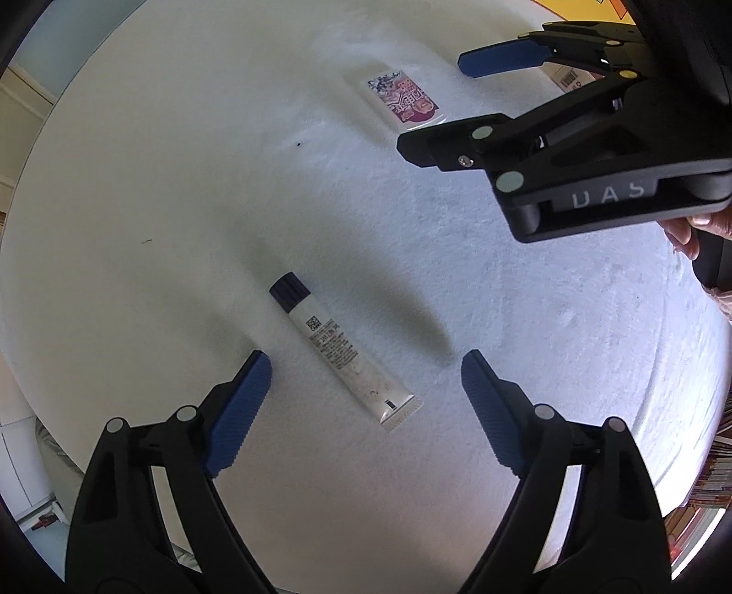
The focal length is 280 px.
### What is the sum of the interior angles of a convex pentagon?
540 degrees.

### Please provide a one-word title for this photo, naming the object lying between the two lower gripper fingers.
Tube

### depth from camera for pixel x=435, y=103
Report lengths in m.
0.126 m

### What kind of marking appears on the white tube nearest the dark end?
A small square matrix code.

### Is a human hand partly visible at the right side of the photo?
Yes, partly visible.

